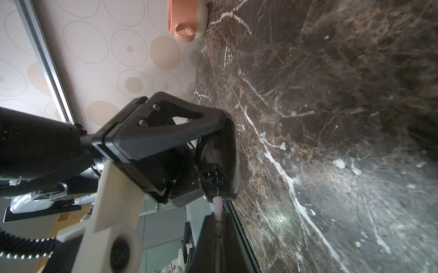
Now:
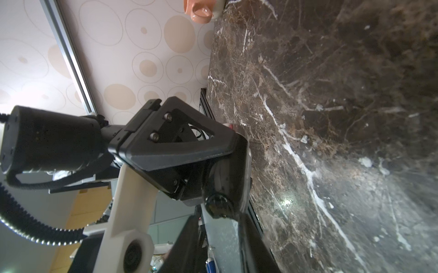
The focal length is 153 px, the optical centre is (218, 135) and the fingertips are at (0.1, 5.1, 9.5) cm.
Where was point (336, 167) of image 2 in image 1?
[314, 171]
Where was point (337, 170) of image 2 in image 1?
[314, 175]
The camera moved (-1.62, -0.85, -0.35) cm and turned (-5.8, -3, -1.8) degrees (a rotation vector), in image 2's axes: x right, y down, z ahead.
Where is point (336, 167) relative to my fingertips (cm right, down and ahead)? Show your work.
In image 1: (314, 171)
Lens distortion: small
With the camera's turn undone = (314, 171) rotated by (5.8, 3, 1.8) degrees = (323, 159)
Disparity in x = 323 - 336 = -13 px
Pixels from centre = 323 - 218 = 105 px
Depth = (focal length × move right - pixels from centre × move ahead) / disparity = (153 × (-1.62) - 105 × (-0.35)) / (-13) = (-247.86 - (-36.75)) / (-13) = -211.11 / (-13) = 16.2 cm
Right of the camera ≈ 12.5 cm
Down from the camera ≈ 3.1 cm
From the fingertips = (right, down, depth) - fingertips = (12.5, 3.1, 16.2) - (0.1, 5.1, 9.5) = (12.4, -2.0, 6.7) cm
Between the fingers? no
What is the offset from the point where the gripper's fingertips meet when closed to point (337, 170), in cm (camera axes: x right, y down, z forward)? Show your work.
In image 1: (314, 175)
Lens distortion: small, but non-square pixels can throw off triangulation
Estimated depth ≈ 15.6 cm
Right of the camera ≈ 12.1 cm
Down from the camera ≈ 3.3 cm
From the fingertips = (right, down, depth) - fingertips = (12.1, 3.3, 15.6) - (0.1, 5.1, 9.5) = (12.0, -1.8, 6.1) cm
Between the fingers? no
